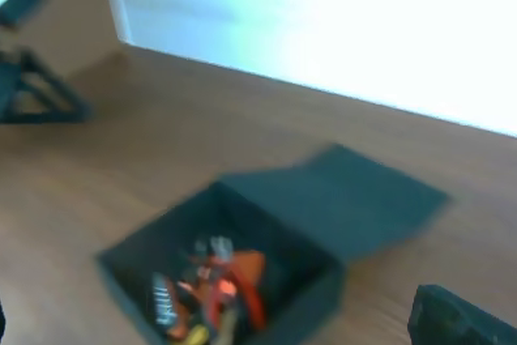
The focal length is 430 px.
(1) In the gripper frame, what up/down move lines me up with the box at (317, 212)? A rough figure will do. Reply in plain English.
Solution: The TCP, moving up or down in the gripper's frame to center on the box at (317, 212), needs to go 200 mm down.
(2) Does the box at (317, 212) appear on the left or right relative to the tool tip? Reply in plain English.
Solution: In this image, the box sits on the gripper's right.
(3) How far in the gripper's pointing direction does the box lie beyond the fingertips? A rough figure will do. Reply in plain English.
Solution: Projected onto the approach axis, the distance from the fingertips to the box comes to 349 mm.
